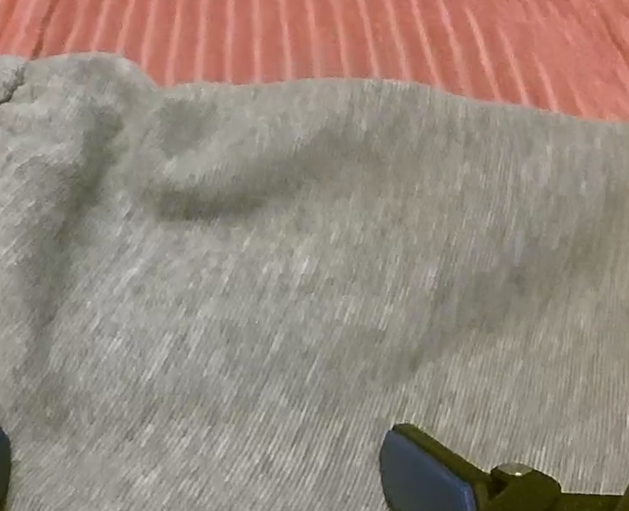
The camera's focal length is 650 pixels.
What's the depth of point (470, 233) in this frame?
18.8 centimeters
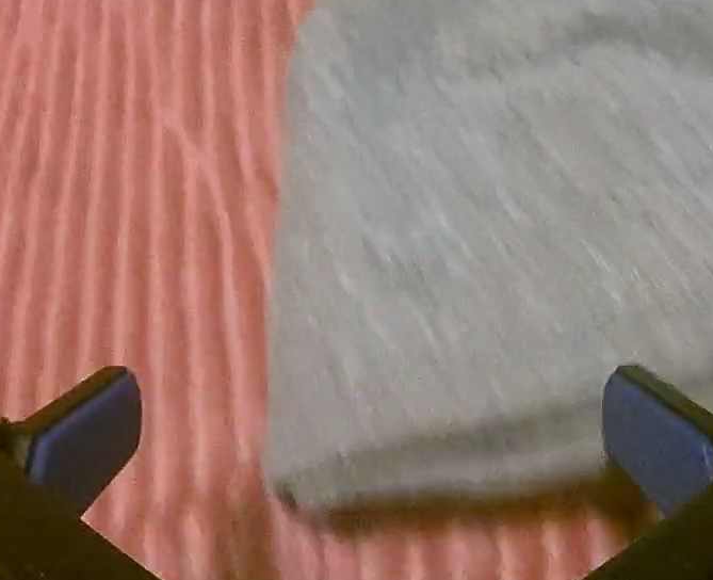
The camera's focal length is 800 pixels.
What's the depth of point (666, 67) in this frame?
24.1 centimeters
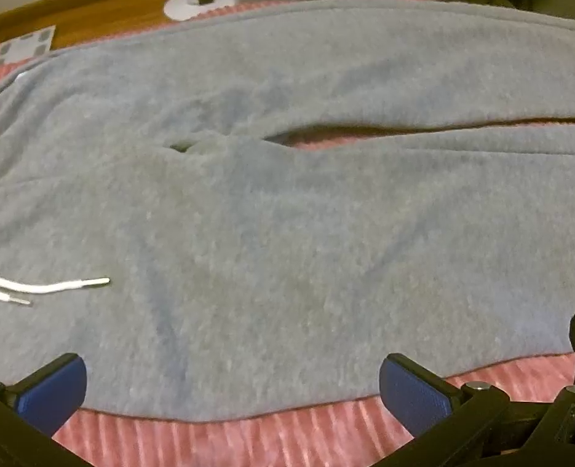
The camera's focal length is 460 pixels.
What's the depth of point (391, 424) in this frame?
29.1 centimeters
